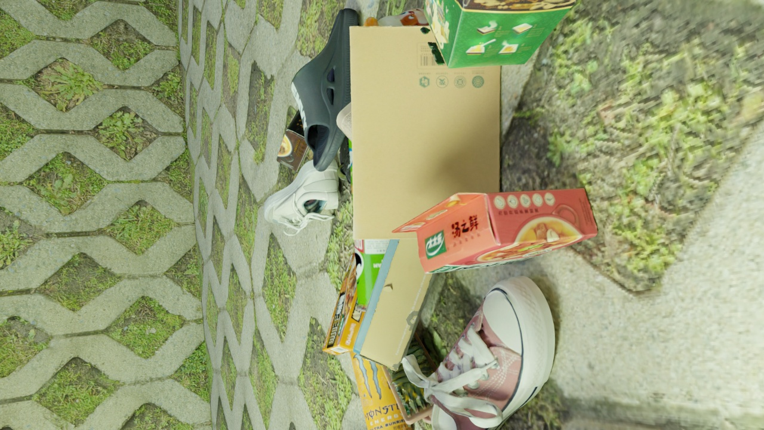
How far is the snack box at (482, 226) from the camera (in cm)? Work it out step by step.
Edges: (393, 231), (590, 204)
Real size across the view ≈ 16.9 cm
Apparent size = √((590 − 393)² + (231 − 204)²) = 199 px
Focal length ≈ 550 px
Distance from the camera = focal length × real size / apparent size = 550 × 16.9 / 199 = 46.7 cm
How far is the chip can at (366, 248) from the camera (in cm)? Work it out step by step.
Edges: (350, 141), (356, 315)
Real size across the view ≈ 22.8 cm
Apparent size = √((356 − 350)² + (315 − 141)²) = 174 px
Distance from the camera = focal length × real size / apparent size = 550 × 22.8 / 174 = 72.1 cm
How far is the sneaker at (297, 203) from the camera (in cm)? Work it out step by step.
Edges: (269, 222), (335, 162)
Real size across the view ≈ 15.9 cm
Apparent size = √((335 − 269)² + (222 − 162)²) = 89 px
Distance from the camera = focal length × real size / apparent size = 550 × 15.9 / 89 = 98.3 cm
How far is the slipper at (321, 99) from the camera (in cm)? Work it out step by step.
Edges: (340, 10), (321, 171)
Real size across the view ≈ 23.3 cm
Apparent size = √((340 − 321)² + (171 − 10)²) = 162 px
Distance from the camera = focal length × real size / apparent size = 550 × 23.3 / 162 = 79.1 cm
